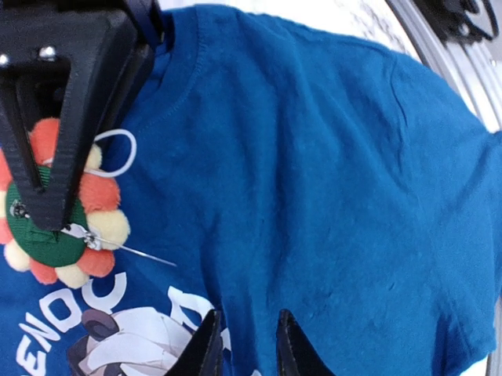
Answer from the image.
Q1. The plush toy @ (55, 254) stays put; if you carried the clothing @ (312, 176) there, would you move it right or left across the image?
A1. left

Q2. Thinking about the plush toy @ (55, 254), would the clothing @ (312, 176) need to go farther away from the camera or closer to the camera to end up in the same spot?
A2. closer

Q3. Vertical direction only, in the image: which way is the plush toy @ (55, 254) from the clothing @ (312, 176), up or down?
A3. down

